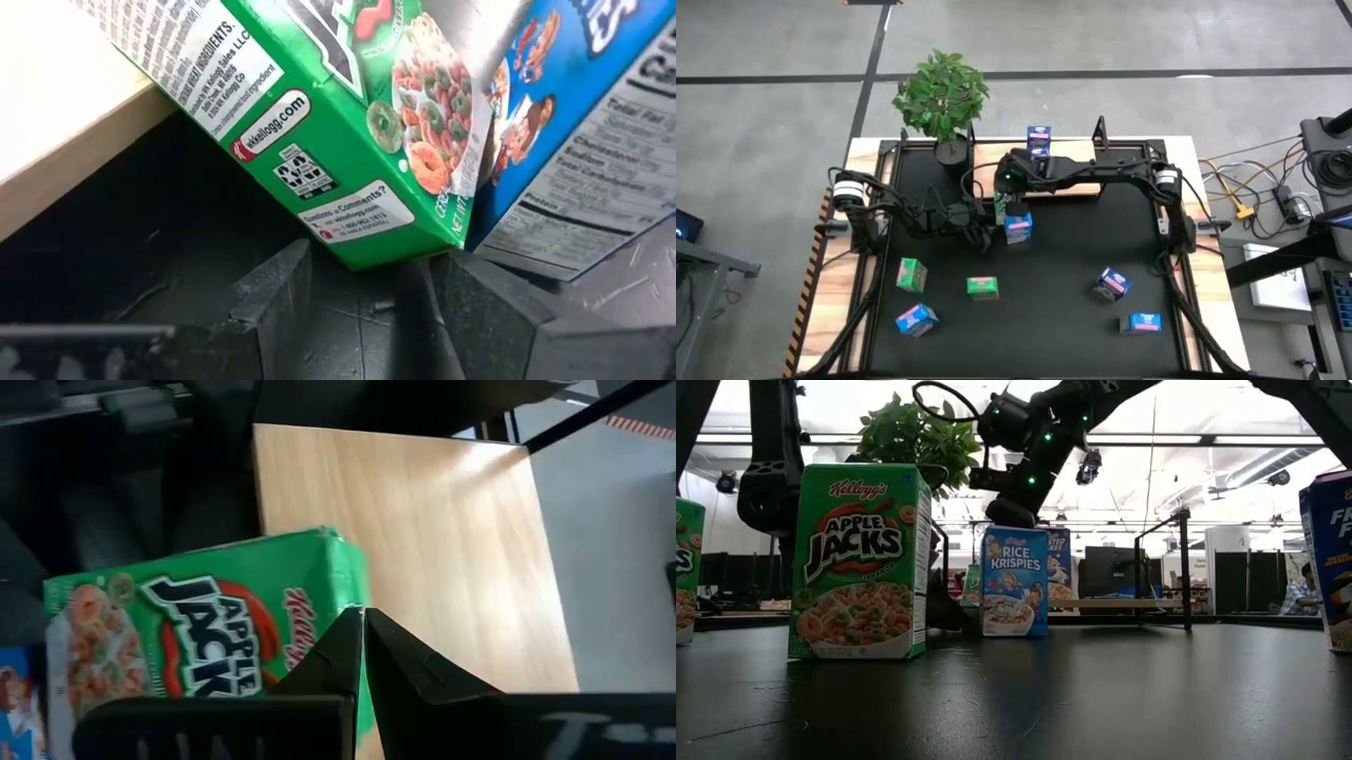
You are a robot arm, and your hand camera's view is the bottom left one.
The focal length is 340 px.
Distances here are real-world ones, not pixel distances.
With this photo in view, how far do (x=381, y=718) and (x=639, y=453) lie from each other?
2.694m

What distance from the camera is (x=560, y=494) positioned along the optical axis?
166.5 cm

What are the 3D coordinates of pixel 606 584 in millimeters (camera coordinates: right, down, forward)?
(1336, 71, 1697)

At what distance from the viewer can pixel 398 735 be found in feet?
0.228

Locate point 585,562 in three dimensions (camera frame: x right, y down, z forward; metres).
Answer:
(1.209, -0.039, 1.662)

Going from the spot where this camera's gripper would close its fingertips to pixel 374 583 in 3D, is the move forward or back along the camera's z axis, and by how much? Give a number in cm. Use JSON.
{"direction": "forward", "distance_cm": 7.5}

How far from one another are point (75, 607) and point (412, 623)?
0.158 metres

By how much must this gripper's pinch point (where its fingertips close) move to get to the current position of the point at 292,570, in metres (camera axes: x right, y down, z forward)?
(-0.028, -0.018, 0.026)

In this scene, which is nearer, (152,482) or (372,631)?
(372,631)

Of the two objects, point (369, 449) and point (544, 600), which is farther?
point (544, 600)

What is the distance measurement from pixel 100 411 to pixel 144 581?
0.236 feet

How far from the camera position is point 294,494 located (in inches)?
6.86

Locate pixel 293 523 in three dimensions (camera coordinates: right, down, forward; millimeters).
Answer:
(-22, -23, 172)

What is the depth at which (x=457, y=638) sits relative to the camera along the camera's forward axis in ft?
0.652

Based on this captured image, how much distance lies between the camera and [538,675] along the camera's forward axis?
0.712ft

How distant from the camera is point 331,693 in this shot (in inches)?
2.33

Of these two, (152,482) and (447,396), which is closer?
(152,482)

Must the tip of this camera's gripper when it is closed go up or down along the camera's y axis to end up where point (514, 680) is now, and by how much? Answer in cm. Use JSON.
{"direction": "down", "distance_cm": 4.9}

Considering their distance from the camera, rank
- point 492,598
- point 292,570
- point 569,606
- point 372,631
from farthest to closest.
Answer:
point 569,606 → point 492,598 → point 292,570 → point 372,631

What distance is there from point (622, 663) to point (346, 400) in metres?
2.055

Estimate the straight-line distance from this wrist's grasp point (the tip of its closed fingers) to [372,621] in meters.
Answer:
0.017

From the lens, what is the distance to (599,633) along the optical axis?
63.99 inches

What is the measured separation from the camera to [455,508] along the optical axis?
0.213 m

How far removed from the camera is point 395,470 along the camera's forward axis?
20.0 centimetres

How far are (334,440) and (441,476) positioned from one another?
7.2 cm

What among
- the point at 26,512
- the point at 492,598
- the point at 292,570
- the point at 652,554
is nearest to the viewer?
the point at 292,570
